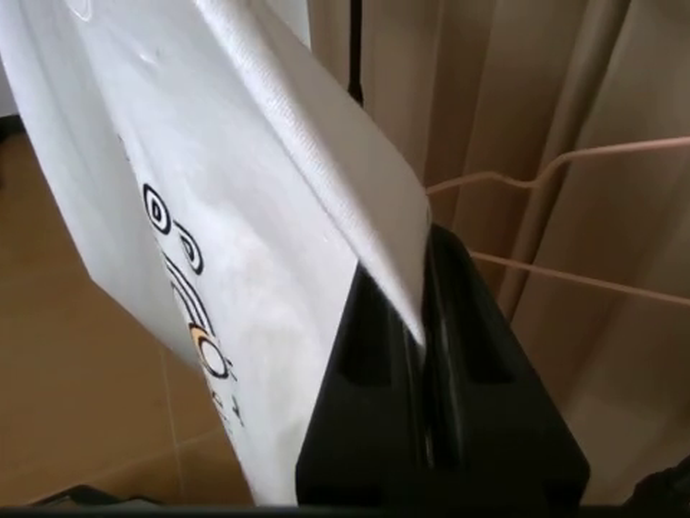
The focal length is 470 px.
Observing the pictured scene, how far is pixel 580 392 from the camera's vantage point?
852 millimetres

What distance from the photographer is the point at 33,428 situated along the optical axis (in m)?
1.178

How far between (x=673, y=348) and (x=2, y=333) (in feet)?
5.339

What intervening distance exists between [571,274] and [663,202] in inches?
8.98

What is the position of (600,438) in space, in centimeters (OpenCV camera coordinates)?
(49.1, 34.4, 85.1)

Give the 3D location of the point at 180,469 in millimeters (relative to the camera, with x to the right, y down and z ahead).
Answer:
(-382, 493, 1104)

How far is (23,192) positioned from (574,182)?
6.317ft

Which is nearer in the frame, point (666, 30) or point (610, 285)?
point (666, 30)

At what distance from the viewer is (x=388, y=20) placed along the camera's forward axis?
0.880 metres

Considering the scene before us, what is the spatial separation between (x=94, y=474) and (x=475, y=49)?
121.1cm

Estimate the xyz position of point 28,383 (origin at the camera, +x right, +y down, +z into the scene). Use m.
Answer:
(-0.830, 0.327, 1.261)

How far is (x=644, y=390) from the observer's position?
2.270ft

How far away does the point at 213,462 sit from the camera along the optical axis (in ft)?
3.660

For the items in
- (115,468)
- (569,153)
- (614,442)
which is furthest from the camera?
(115,468)

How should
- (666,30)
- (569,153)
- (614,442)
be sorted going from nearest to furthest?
(666,30), (569,153), (614,442)

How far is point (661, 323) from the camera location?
612 mm

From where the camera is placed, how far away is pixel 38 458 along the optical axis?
112.9 centimetres

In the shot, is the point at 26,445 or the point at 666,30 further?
the point at 26,445

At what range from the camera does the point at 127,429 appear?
3.849ft

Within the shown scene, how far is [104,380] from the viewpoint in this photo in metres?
1.263

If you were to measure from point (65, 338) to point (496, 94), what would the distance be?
4.278 feet

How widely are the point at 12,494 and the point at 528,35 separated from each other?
1384 millimetres

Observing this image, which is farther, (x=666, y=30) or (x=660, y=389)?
(x=660, y=389)
